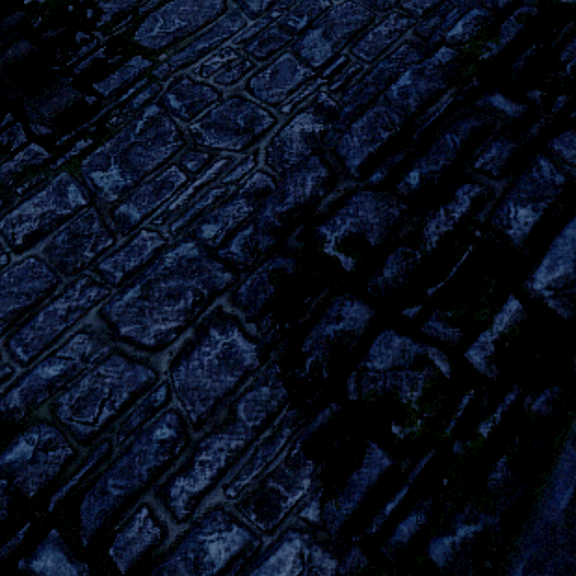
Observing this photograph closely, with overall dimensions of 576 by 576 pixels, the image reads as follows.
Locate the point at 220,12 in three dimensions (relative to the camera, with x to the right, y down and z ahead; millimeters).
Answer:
(-634, -2612, 5392)

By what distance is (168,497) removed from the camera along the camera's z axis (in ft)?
12.5

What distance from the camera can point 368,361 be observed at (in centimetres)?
377

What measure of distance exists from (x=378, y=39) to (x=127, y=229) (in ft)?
8.88

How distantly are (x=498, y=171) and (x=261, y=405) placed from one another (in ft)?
7.22

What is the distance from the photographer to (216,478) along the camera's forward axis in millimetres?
3800

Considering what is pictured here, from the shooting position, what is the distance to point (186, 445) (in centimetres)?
390

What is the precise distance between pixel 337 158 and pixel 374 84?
808 millimetres

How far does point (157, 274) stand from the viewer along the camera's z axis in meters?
4.39

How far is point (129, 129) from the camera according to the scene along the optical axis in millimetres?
4946

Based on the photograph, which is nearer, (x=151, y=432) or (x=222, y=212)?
(x=151, y=432)

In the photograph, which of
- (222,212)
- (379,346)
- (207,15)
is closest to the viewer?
(379,346)

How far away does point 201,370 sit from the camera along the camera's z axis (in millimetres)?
4068

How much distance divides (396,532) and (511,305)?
143 cm

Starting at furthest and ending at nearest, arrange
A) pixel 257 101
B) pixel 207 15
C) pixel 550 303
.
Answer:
pixel 207 15 → pixel 257 101 → pixel 550 303

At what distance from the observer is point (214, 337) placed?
13.6 ft

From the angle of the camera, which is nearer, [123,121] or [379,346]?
[379,346]

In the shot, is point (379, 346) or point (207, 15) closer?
point (379, 346)

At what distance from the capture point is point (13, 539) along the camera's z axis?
3832 millimetres

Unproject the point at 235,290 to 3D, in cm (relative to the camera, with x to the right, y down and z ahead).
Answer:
(-35, -1, 426)

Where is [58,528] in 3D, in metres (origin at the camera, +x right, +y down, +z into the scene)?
(-1.28, 1.34, 3.82)

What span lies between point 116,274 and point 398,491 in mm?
2409

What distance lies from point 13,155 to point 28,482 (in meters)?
2.54
